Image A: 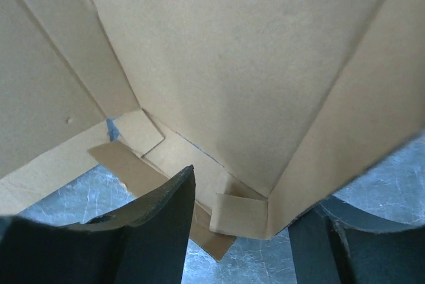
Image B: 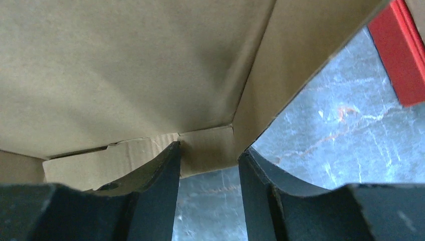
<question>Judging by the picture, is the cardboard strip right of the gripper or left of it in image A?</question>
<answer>Left</answer>
